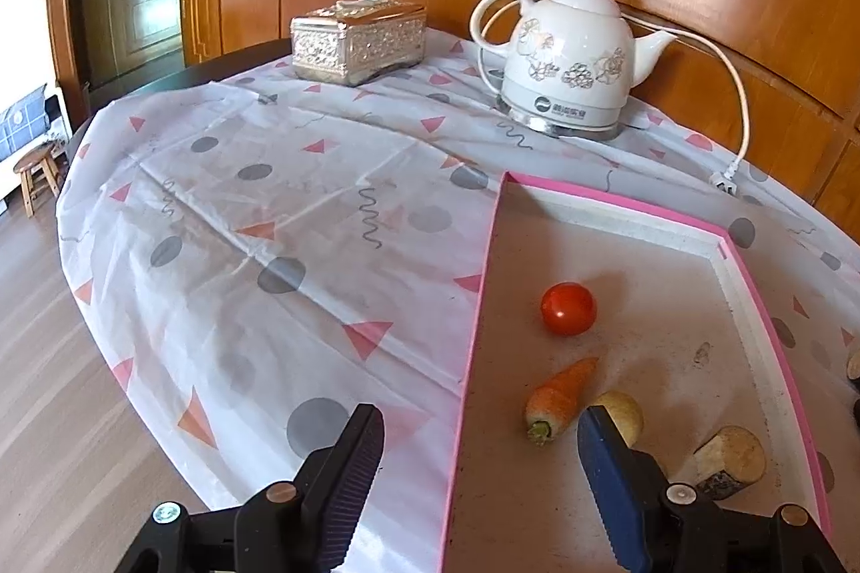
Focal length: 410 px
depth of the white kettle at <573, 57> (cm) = 35.5
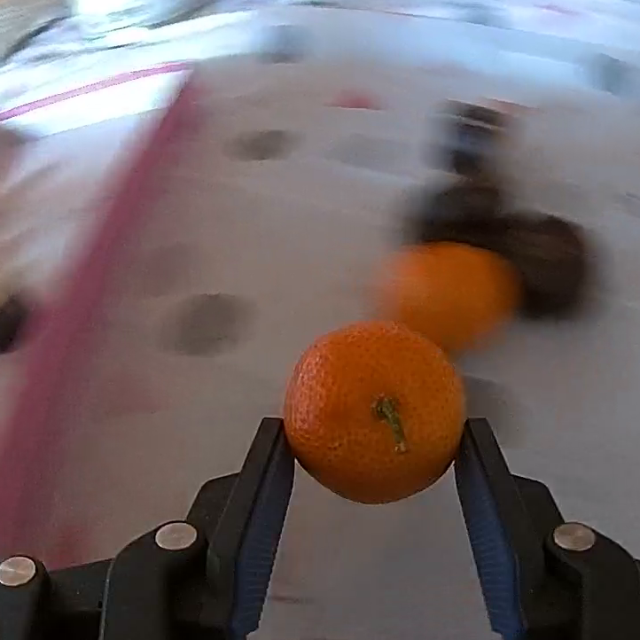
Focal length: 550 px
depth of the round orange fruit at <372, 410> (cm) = 10.2
